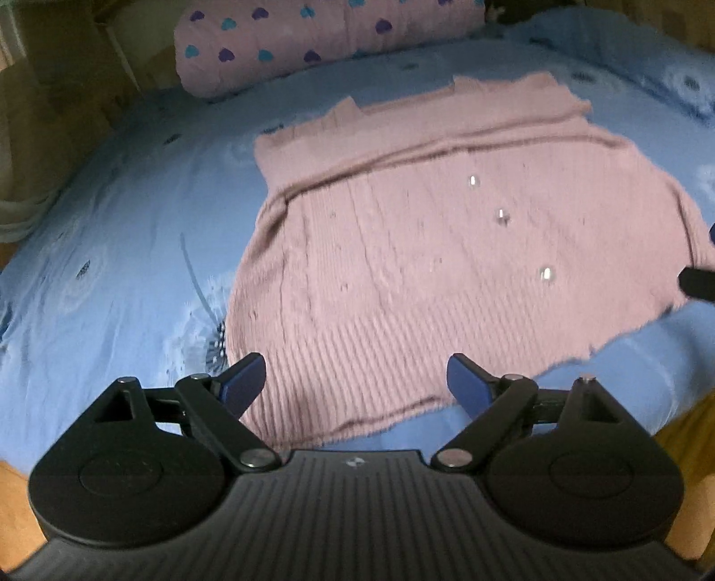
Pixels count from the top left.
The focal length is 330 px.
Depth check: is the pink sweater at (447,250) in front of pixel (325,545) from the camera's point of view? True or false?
False.
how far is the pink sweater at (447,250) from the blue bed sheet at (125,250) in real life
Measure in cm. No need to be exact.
44 centimeters.
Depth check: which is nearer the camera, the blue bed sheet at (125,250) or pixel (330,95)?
The blue bed sheet at (125,250).
